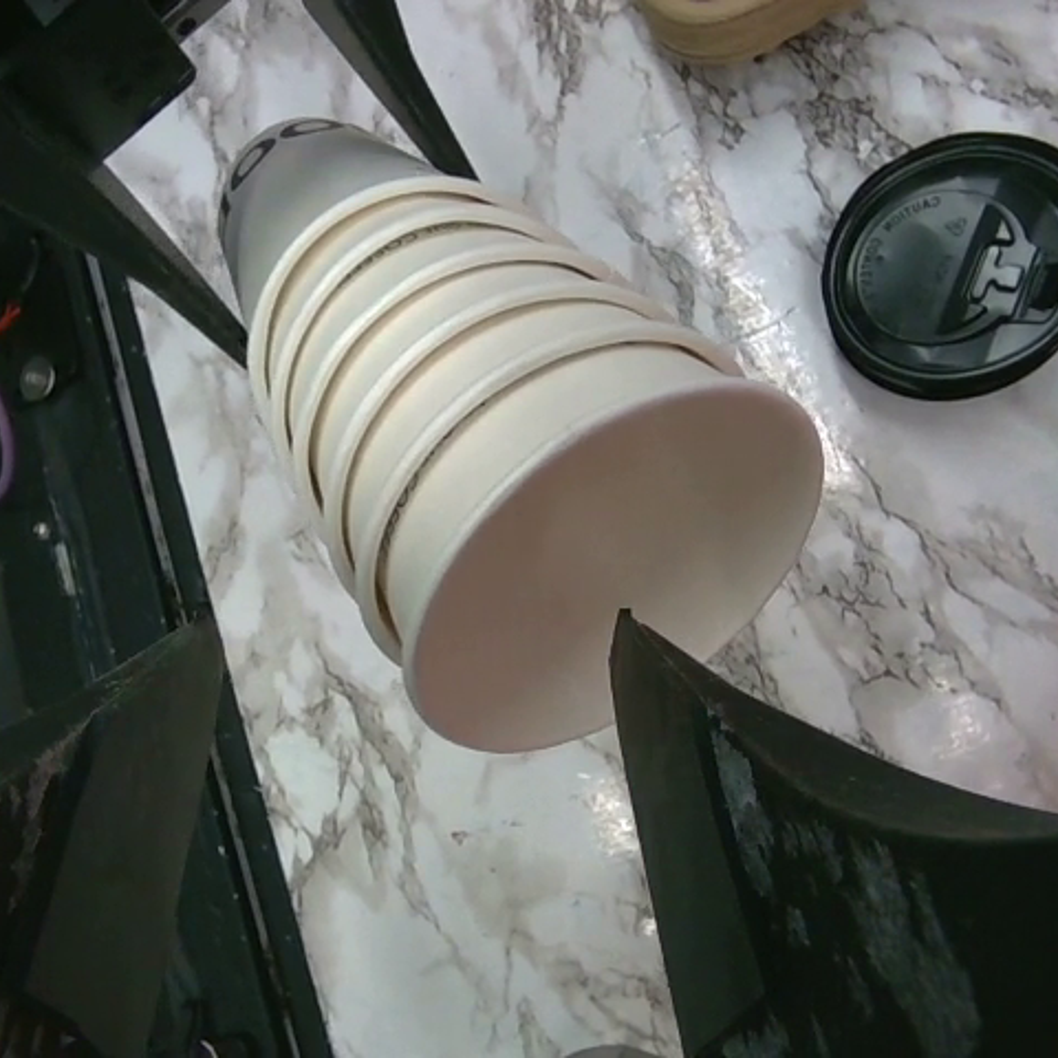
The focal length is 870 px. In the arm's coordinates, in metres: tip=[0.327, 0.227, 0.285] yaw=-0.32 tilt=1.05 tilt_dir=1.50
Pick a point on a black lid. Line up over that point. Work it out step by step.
Black lid: pixel (968, 252)
Spot straight below the gripper: (413, 647)
Gap right in the picture ≈ 0.125 m
Gap up in the picture ≈ 0.144 m
Picture right, in the arm's axes = (cos(yaw), sin(yaw)) = (cos(-0.32), sin(-0.32)) = (0.949, -0.315)
Picture up, in the arm's axes = (-sin(yaw), cos(yaw)) = (0.315, 0.949)
Move = gap right × picture right + gap up × picture up = 0.125 × (0.949, -0.315) + 0.144 × (0.315, 0.949) = (0.164, 0.097) m
New position = tip + move = (0.327, 0.227) + (0.164, 0.097) = (0.491, 0.324) m
Distance to move = √(0.164² + 0.097²) = 0.191 m
Lined up to begin with (within 0.02 m)? 0.191 ≥ 0.02, so no
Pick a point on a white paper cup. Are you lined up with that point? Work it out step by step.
White paper cup: pixel (635, 479)
Spot straight below the gripper: (413, 647)
Gap right in the picture ≈ 0.039 m
Gap up in the picture ≈ 0.026 m
Picture right, in the arm's axes = (cos(yaw), sin(yaw)) = (cos(-0.32), sin(-0.32)) = (0.949, -0.315)
Picture up, in the arm's axes = (-sin(yaw), cos(yaw)) = (0.315, 0.949)
Move = gap right × picture right + gap up × picture up = 0.039 × (0.949, -0.315) + 0.026 × (0.315, 0.949) = (0.045, 0.012) m
New position = tip + move = (0.327, 0.227) + (0.045, 0.012) = (0.372, 0.239) m
Distance to move = √(0.045² + 0.012²) = 0.047 m
Lined up (within 0.02 m)? 0.047 ≥ 0.02, so no
